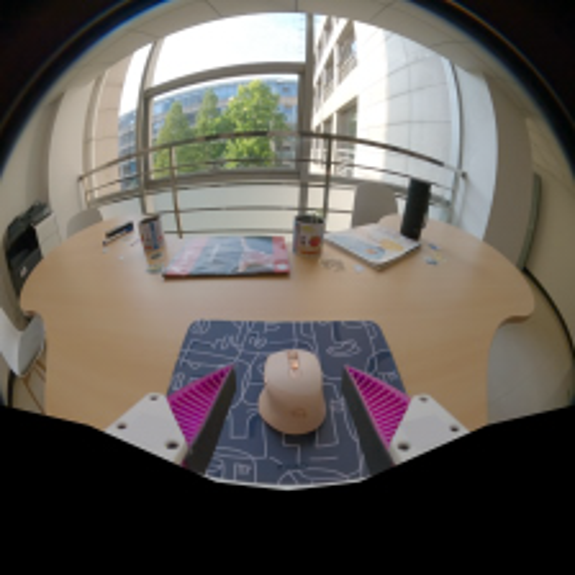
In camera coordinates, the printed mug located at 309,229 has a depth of 0.503 m.
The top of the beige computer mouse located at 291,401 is 0.049 m above the work surface.
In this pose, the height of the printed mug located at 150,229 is 0.085 m.
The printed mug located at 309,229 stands 0.084 m high.
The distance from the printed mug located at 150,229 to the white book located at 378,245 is 0.645 m.
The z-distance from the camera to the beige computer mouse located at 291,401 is 0.197 m.
